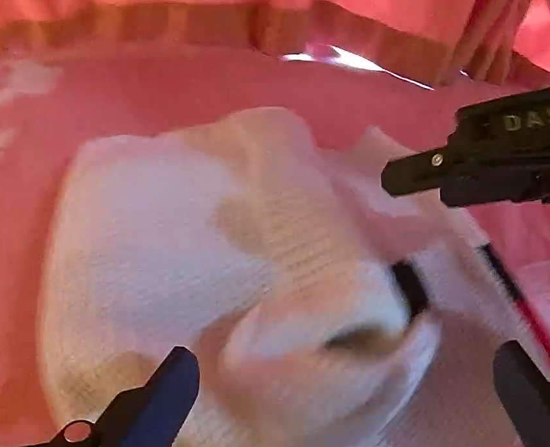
The spot at pixel [173, 309] is how far from the camera? Answer: 185 mm
From where this photo was taken, how far away is the spot at pixel [374, 142]? Answer: 317 mm
Give me the depth of the spot at pixel [38, 294]. Answer: 230 mm
From this vantage point, how far off is the spot at pixel [277, 394]? Answer: 160 mm
Tell me whether the spot at pixel [82, 86] is closer to the camera than the spot at pixel [40, 219]. Answer: No
I'd like the distance from the camera to the spot at pixel [280, 102]. Answer: 427 mm
